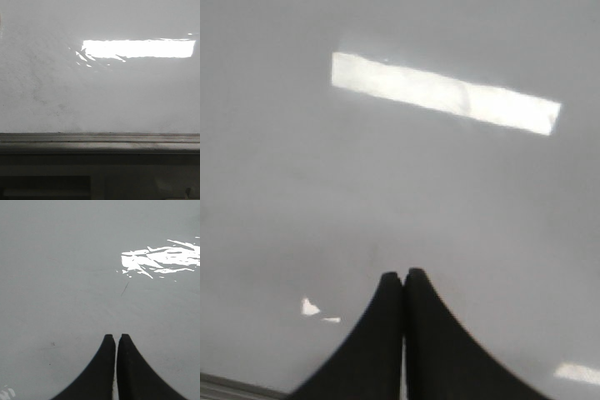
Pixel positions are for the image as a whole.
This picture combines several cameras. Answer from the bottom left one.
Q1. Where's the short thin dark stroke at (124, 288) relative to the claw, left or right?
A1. right

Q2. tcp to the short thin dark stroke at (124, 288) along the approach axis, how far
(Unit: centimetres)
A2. 10.3

